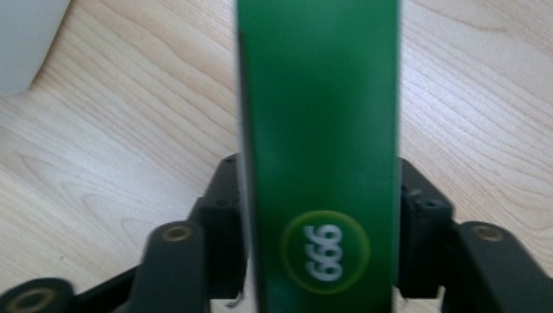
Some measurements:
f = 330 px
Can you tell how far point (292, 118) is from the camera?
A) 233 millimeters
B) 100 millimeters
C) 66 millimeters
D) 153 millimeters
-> C
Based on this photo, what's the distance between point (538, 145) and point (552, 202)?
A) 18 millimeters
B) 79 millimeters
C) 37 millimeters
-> C
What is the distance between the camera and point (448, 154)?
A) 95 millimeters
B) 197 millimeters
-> B
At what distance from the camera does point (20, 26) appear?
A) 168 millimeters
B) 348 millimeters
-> A
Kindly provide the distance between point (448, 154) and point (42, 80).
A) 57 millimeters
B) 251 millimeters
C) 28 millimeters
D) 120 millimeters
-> B
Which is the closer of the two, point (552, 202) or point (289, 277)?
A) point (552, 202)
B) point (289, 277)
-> B
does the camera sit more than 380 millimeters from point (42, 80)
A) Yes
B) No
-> B
